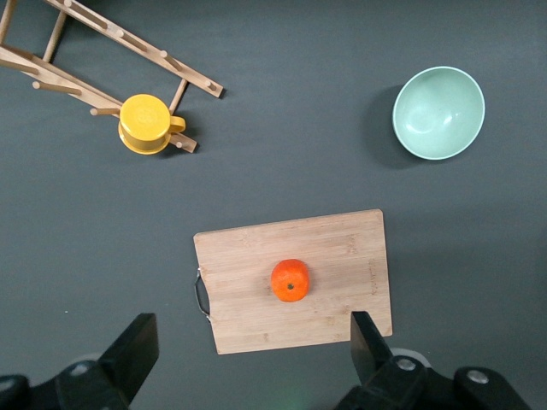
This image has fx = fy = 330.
What's the orange at (289, 279)'s width?
Answer:
The span of the orange at (289, 279) from edge to edge is 6.2 centimeters.
